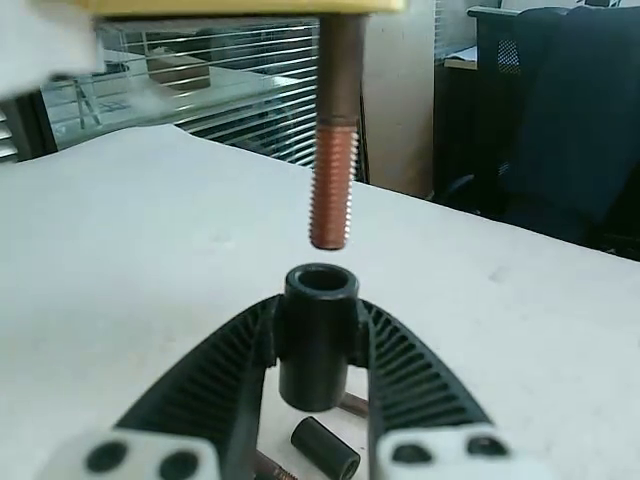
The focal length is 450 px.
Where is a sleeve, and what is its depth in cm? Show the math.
Location: (317, 340)
Endpoints: (313, 412), (326, 264)
Size in pixels = √((326 − 313)² + (412 − 264)²) = 149 px
Real size ≈ 4.3 cm
Depth = focal length × real size / size in pixels = 450 × 4.3 / 149 = 13.0 cm
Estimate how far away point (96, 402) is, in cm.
29.4
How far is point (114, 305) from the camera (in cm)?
38.0
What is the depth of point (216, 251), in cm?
45.9
